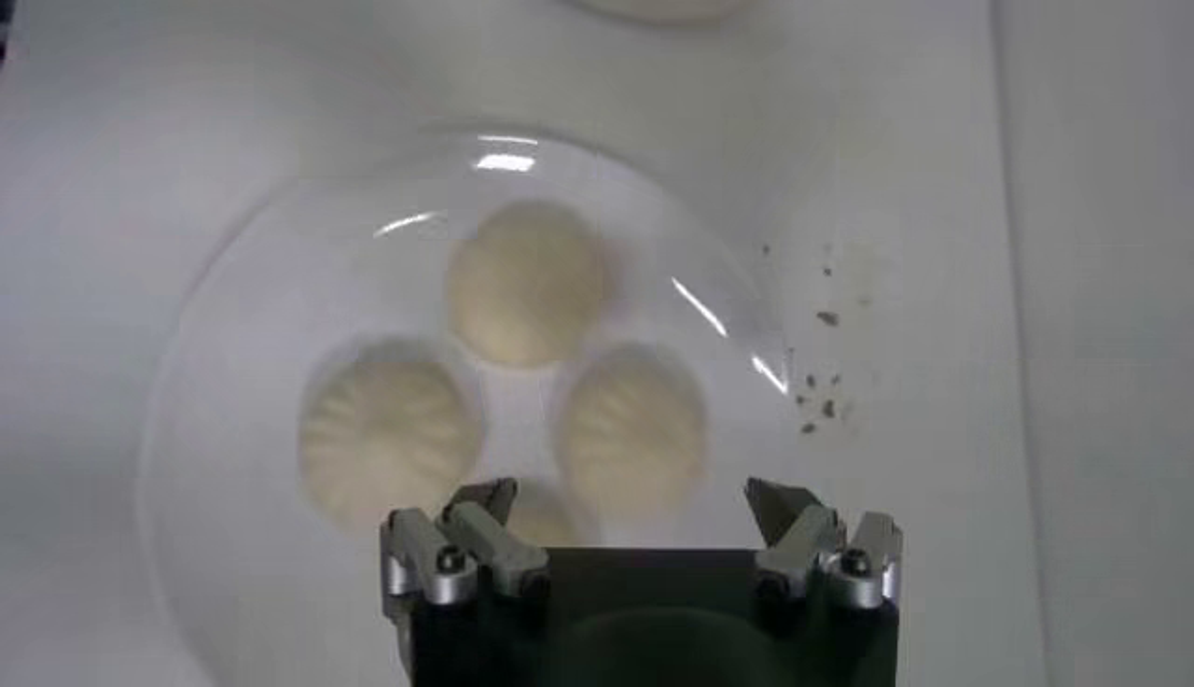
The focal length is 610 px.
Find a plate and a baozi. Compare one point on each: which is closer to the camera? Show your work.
Plate: at (226, 357), depth ≈ 28.2 cm
Baozi: at (633, 430), depth ≈ 32.6 cm
Compare the depths: 28.2 < 32.6
Closer to the camera: plate
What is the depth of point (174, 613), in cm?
26.9
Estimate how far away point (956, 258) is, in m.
0.39
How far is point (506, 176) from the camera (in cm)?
31.0
